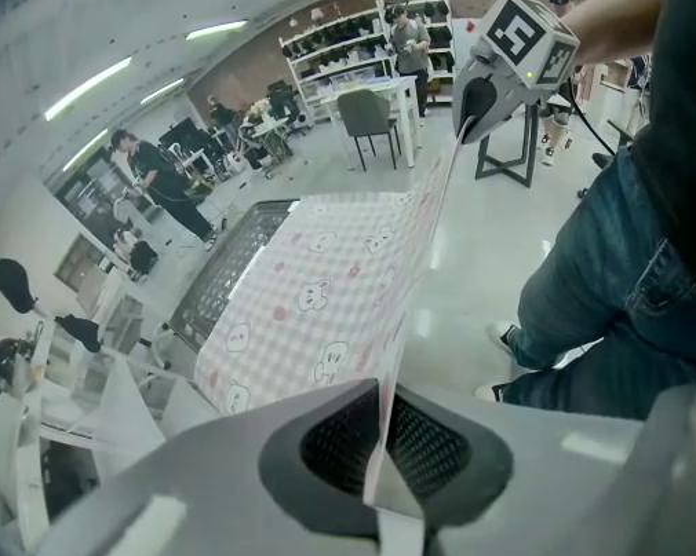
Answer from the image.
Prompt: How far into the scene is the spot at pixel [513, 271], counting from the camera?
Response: 96.9 centimetres.

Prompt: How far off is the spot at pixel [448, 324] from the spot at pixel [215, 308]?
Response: 99.4 centimetres.

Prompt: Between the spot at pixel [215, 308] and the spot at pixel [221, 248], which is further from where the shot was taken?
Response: The spot at pixel [221, 248].

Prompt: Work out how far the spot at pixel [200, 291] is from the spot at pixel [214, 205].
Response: 304.9 centimetres.

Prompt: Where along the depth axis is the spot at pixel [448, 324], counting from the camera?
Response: 96.3 centimetres.

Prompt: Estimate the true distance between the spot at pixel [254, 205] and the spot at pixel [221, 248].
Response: 24.3 centimetres.

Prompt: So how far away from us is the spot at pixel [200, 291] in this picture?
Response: 66.8 centimetres.

